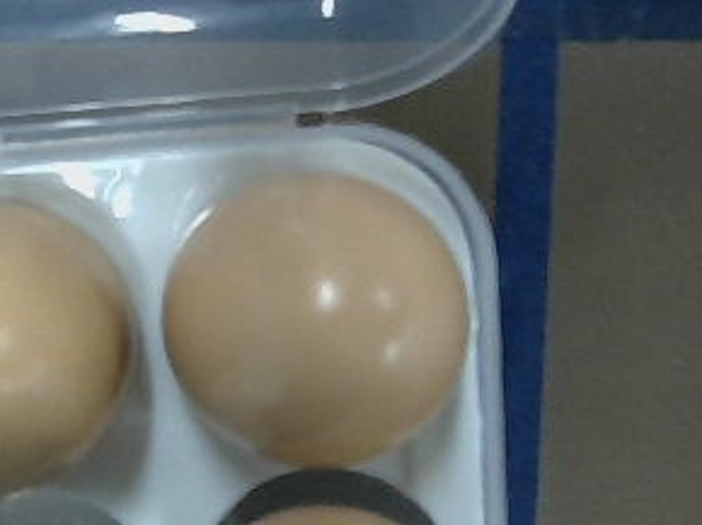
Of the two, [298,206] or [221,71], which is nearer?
[298,206]

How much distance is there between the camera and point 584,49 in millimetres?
193

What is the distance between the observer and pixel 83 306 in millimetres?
144

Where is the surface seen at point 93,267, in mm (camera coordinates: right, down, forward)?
(-35, 1, 150)

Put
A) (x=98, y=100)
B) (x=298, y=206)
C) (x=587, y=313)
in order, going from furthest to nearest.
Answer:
(x=587, y=313), (x=98, y=100), (x=298, y=206)

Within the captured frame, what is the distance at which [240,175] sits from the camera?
0.512 feet

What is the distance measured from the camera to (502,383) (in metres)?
0.20

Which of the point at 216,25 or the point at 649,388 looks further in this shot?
the point at 649,388

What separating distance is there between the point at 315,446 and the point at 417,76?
2.84 inches

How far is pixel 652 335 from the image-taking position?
0.20 m

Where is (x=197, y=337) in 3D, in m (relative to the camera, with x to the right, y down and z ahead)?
(-0.020, 0.010, 0.144)

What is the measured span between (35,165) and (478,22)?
0.257 feet

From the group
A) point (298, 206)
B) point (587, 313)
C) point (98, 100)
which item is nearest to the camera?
point (298, 206)

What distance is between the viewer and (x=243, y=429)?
146 millimetres

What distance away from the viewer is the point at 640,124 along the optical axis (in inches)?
7.75

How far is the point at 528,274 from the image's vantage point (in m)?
0.20

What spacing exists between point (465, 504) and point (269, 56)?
0.08m

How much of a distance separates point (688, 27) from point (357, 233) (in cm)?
8.4

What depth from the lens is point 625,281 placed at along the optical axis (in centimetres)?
20.2

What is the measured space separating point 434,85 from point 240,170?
0.159 ft

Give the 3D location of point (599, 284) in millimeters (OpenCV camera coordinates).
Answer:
(43, 4, 201)

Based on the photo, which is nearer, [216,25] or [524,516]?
[216,25]

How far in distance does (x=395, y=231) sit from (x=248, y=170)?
2.5 centimetres
